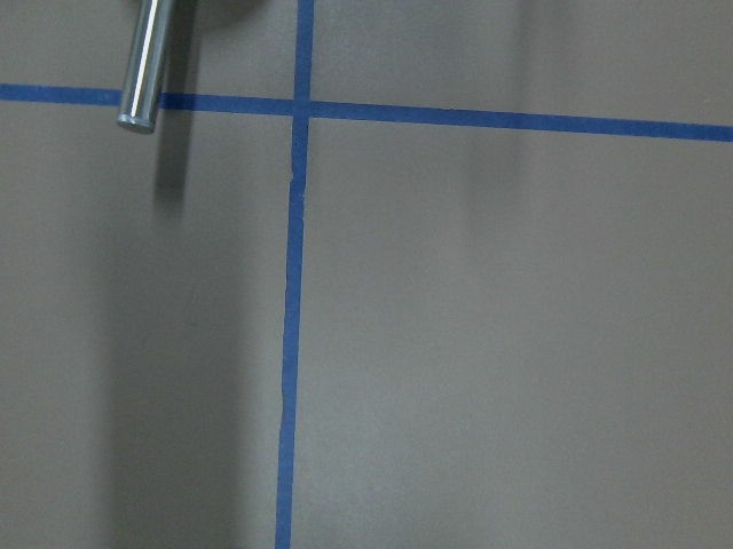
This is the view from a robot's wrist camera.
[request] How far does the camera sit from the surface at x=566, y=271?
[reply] 34.4 centimetres.
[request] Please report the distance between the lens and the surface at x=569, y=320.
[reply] 34.6 centimetres.
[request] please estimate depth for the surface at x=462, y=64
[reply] 33.3 centimetres.
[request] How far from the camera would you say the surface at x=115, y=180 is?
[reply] 32.8 centimetres.
